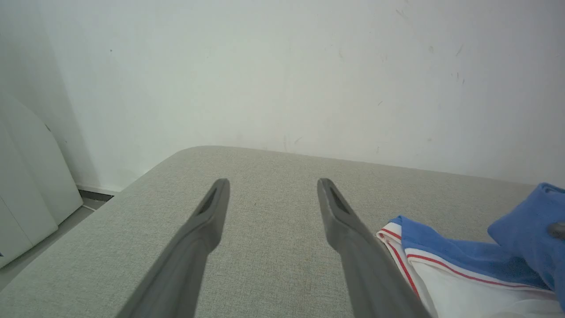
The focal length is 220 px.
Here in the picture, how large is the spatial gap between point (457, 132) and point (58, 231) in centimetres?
134.6

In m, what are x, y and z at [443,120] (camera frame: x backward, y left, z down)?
(-0.553, -0.426, -0.084)

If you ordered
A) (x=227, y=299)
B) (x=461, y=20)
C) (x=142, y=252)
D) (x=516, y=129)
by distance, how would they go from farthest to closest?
(x=516, y=129)
(x=461, y=20)
(x=142, y=252)
(x=227, y=299)

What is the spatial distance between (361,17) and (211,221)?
1.812ft

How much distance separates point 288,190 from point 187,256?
0.310 m

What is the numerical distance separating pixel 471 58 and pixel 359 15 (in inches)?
10.93

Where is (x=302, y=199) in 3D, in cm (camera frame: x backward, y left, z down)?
(-34.6, -3.5, 7.5)

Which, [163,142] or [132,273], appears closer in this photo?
[132,273]

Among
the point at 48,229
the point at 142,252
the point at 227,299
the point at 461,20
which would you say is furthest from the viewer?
the point at 48,229

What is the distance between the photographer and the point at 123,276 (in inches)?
9.30

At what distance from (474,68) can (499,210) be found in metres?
0.345

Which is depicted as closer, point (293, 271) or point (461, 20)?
point (293, 271)

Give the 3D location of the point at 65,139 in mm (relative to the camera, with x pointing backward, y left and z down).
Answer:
(-818, 838, -52)

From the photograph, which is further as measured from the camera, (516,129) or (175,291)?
(516,129)

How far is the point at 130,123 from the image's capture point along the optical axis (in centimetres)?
72.7

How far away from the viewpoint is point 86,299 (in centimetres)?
21.4

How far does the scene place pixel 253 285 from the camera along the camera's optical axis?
22.3cm

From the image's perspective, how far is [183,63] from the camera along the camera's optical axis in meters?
0.598

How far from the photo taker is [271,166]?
45.4 cm

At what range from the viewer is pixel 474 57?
471 mm

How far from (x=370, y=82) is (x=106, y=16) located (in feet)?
2.375

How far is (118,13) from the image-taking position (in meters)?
0.558

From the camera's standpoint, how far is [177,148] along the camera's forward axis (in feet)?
2.462
